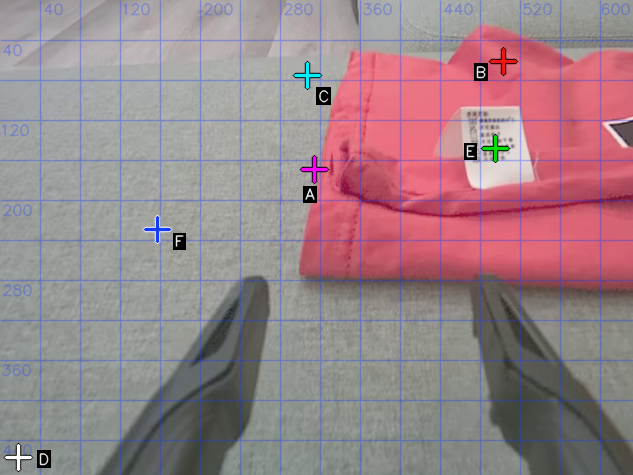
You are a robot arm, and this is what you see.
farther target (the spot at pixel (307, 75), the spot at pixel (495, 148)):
the spot at pixel (307, 75)
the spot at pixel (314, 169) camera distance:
237 mm
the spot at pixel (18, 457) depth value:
145 mm
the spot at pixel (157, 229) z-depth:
212 mm
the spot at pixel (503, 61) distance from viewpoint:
290 mm
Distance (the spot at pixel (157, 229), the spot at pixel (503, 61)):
212 mm
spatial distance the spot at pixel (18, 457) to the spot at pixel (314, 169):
152 mm
